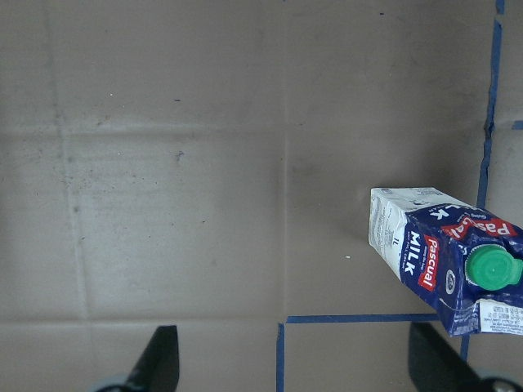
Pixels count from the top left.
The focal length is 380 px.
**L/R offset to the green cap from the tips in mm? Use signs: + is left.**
-145

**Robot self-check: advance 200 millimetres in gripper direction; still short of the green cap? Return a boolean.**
false

